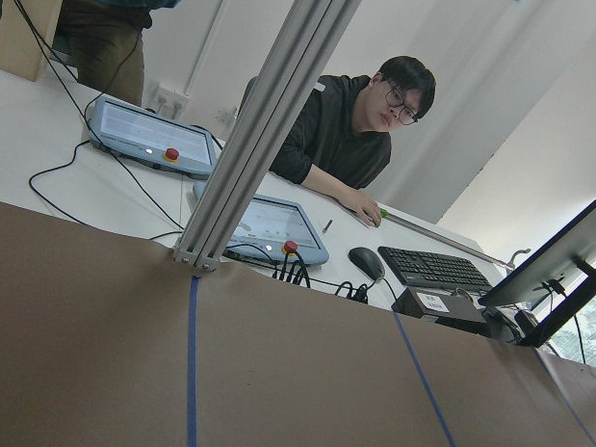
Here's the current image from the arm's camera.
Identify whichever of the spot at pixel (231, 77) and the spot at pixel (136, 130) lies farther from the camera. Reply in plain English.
Out of the spot at pixel (231, 77) and the spot at pixel (136, 130), the one further from the camera is the spot at pixel (231, 77).

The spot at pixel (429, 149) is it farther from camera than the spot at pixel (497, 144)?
Yes

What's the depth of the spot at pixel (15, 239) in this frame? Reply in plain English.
Along the camera's viewing axis, the spot at pixel (15, 239) is 0.55m out.

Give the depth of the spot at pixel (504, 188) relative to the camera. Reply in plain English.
From the lens, the spot at pixel (504, 188) is about 2.41m away.

